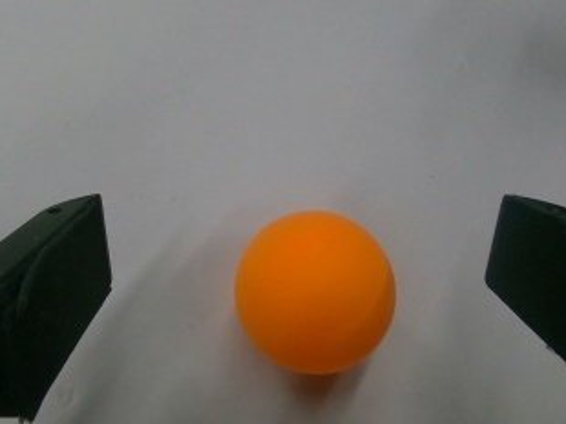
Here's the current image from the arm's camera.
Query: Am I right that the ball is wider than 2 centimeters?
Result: yes
